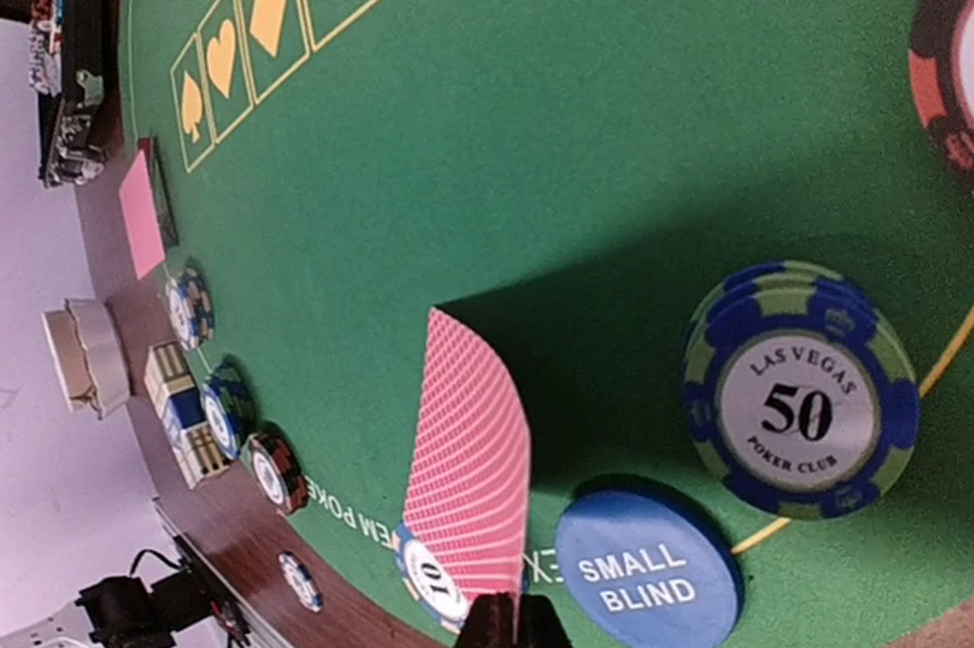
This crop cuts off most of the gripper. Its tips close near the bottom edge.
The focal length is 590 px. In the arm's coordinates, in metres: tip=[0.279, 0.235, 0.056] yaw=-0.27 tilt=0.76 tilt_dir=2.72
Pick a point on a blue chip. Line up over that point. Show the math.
Blue chip: at (645, 567)
Spot straight below the gripper: (632, 523)
Offset right in the picture ≈ 0.004 m
Offset up in the picture ≈ -0.011 m
Picture right, in the arm's axes = (cos(yaw), sin(yaw)) = (cos(-0.27), sin(-0.27)) = (0.964, -0.267)
Picture up, in the arm's axes = (-sin(yaw), cos(yaw)) = (0.267, 0.964)
Move = offset right × picture right + offset up × picture up = 0.004 × (0.964, -0.267) + (-0.011) × (0.267, 0.964) = (0.001, -0.012) m
Goal = tip + move = (0.279, 0.235) + (0.001, -0.012) = (0.280, 0.223) m
Length of the move = √(0.001² + (-0.012)²) = 0.012 m
Already lined up (within 0.02 m)? 0.012 < 0.02, so yes
